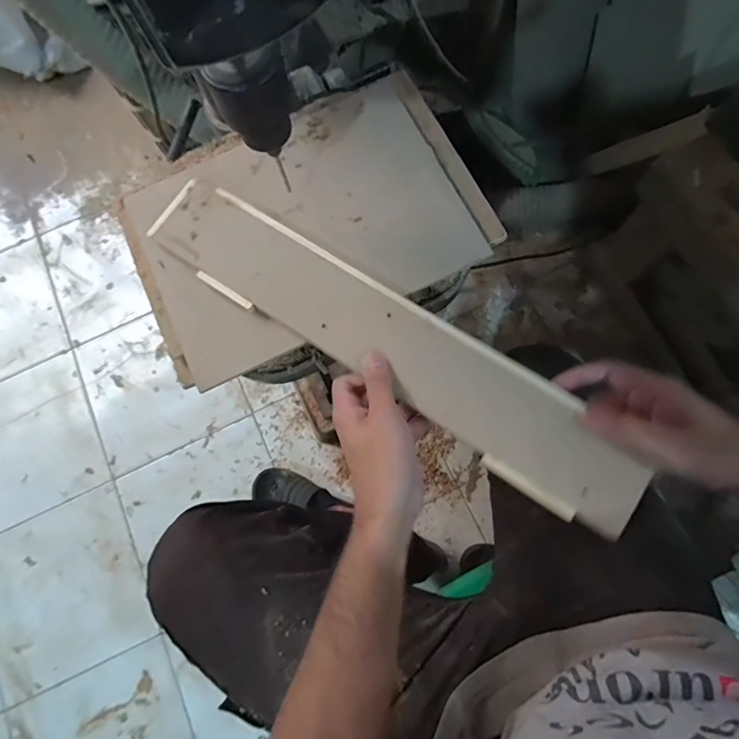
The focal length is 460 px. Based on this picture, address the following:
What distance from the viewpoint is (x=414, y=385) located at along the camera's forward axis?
1.205 ft

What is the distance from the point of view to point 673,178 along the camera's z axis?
2.114ft

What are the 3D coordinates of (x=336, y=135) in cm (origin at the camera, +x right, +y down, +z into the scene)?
(-3.2, -22.5, 44.7)

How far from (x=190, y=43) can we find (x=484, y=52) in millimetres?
940

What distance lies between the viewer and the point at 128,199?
0.446 meters

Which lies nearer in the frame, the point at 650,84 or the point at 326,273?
the point at 326,273

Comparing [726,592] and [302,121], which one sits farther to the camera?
[726,592]

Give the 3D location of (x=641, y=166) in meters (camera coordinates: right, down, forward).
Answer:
(0.502, -0.376, 0.859)

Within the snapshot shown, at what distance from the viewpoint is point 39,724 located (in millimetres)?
816

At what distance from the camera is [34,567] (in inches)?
35.11

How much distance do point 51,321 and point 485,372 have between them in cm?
102.3

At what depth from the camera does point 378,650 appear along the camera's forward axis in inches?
11.89

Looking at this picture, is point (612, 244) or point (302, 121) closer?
point (302, 121)

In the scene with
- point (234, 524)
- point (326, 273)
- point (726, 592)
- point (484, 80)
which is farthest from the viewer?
point (484, 80)

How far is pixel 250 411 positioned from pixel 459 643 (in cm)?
61.1

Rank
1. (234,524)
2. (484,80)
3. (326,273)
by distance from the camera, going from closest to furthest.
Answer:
(326,273), (234,524), (484,80)

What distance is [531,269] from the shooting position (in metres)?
0.952

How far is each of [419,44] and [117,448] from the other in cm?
101.5

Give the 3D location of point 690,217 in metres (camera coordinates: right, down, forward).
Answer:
(0.436, -0.206, 0.632)

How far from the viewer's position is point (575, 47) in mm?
865

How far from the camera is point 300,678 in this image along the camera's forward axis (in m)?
0.299

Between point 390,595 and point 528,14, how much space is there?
988mm

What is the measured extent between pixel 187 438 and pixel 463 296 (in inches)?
24.60
